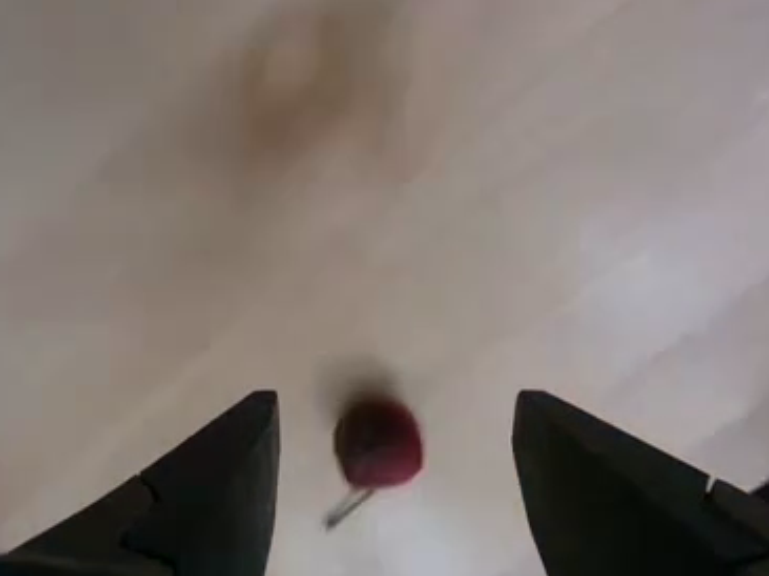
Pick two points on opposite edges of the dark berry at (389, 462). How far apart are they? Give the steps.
True size ≈ 2.3 cm
Endpoints: (337, 457), (422, 466)
Apparent size = √((422 − 337)² + (466 − 457)²) = 85 px
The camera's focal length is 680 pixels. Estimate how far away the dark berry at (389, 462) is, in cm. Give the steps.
Distance = focal length × true size / apparent size = 680 × 2.3 / 85 = 18.4 cm
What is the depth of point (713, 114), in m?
0.169
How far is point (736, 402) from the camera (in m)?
0.230
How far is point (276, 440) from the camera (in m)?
0.097
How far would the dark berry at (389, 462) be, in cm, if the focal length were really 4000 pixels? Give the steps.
Distance = focal length × true size / apparent size = 4000 × 2.3 / 85 = 108.2 cm
